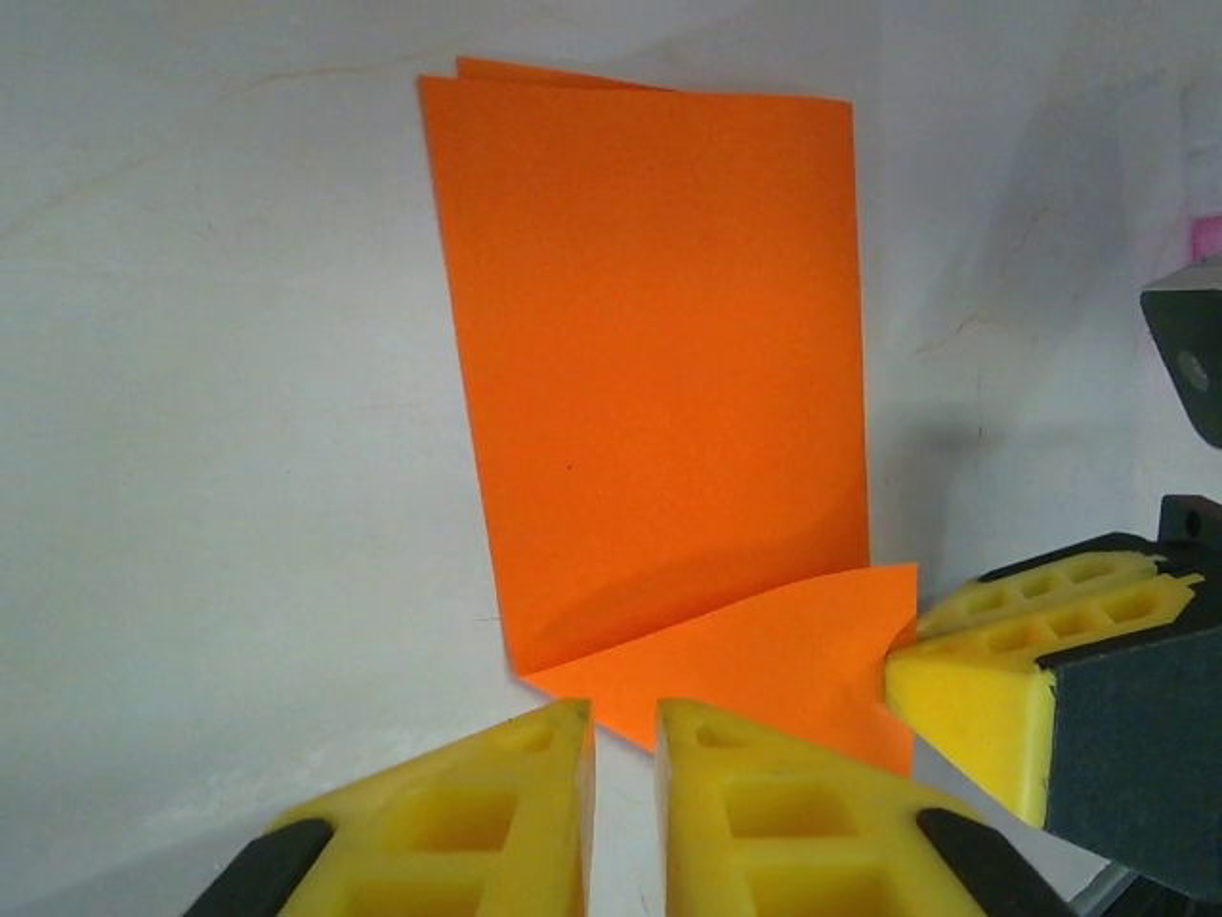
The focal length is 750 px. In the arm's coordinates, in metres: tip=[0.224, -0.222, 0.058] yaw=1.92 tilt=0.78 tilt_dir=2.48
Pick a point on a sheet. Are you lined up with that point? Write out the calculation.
Sheet: pixel (659, 363)
Spot straight below the gripper: (459, 652)
Gap right in the picture ≈ 0.045 m
Gap up in the picture ≈ 0.050 m
Picture right, in the arm's axes = (cos(yaw), sin(yaw)) = (cos(1.92), sin(1.92)) = (-0.342, 0.940)
Picture up, in the arm's axes = (-sin(yaw), cos(yaw)) = (-0.940, -0.342)
Move = gap right * picture right + gap up * picture up = 0.045 * (-0.342, 0.940) + 0.050 * (-0.940, -0.342) = (-0.062, 0.025) m
Target = tip + move = (0.224, -0.222) + (-0.062, 0.025) = (0.162, -0.197) m
Length of the move = sqrt((-0.062)^2 + 0.025^2) = 0.067 m
Lined up (within 0.02 m)? 0.067 >= 0.02, so no
